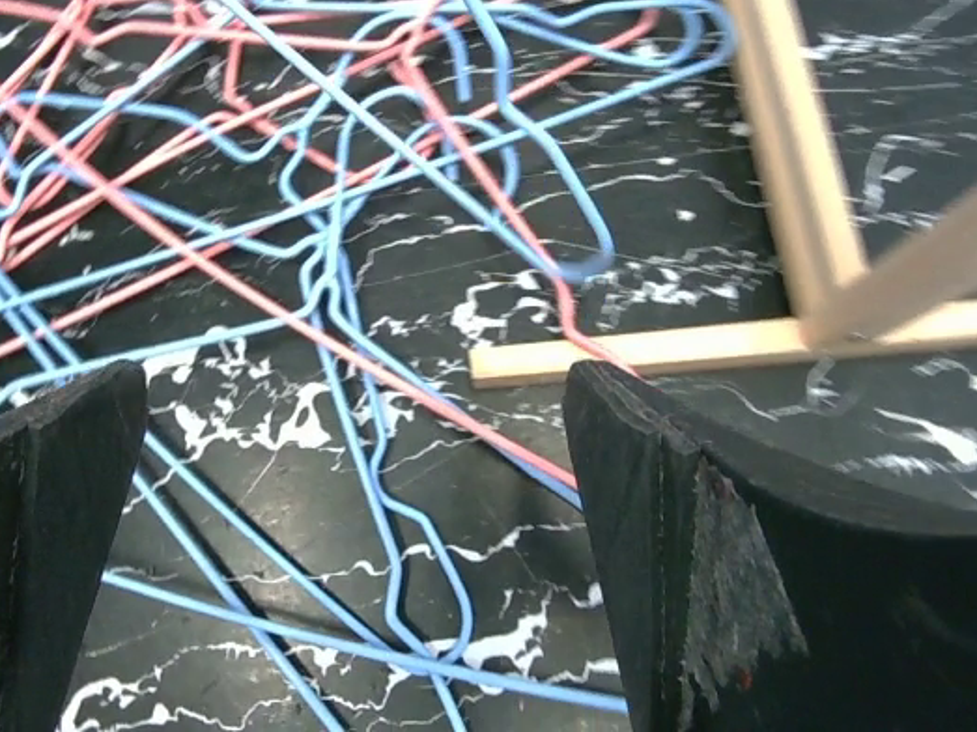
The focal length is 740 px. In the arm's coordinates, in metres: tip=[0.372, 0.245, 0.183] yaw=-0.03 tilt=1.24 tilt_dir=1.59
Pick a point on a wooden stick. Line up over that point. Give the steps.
Wooden stick: at (819, 247)
Going straight down, the gripper lands at: (421, 468)
Gap right in the picture ≈ 0.151 m
Gap up in the picture ≈ 0.071 m
Picture right, in the arm's axes = (cos(yaw), sin(yaw)) = (cos(-0.03), sin(-0.03)) = (1.000, -0.030)
Picture up, in the arm's axes = (-sin(yaw), cos(yaw)) = (0.030, 1.000)
Move = gap right * picture right + gap up * picture up = 0.151 * (1.000, -0.030) + 0.071 * (0.030, 1.000) = (0.153, 0.066) m
Goal = tip + move = (0.372, 0.245) + (0.153, 0.066) = (0.525, 0.311) m
Length of the move = sqrt(0.153^2 + 0.066^2) = 0.167 m
Lined up already (within 0.02 m)? 0.167 >= 0.02, so no
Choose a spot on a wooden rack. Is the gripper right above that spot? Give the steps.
Wooden rack: at (856, 307)
Going straight down, the gripper lands at: (421, 468)
Gap right in the picture ≈ 0.152 m
Gap up in the picture ≈ 0.043 m
Picture right, in the arm's axes = (cos(yaw), sin(yaw)) = (cos(-0.03), sin(-0.03)) = (1.000, -0.030)
Picture up, in the arm's axes = (-sin(yaw), cos(yaw)) = (0.030, 1.000)
Move = gap right * picture right + gap up * picture up = 0.152 * (1.000, -0.030) + 0.043 * (0.030, 1.000) = (0.153, 0.038) m
Goal = tip + move = (0.372, 0.245) + (0.153, 0.038) = (0.525, 0.283) m
Length of the move = sqrt(0.153^2 + 0.038^2) = 0.158 m
Lined up (within 0.02 m)? 0.158 >= 0.02, so no
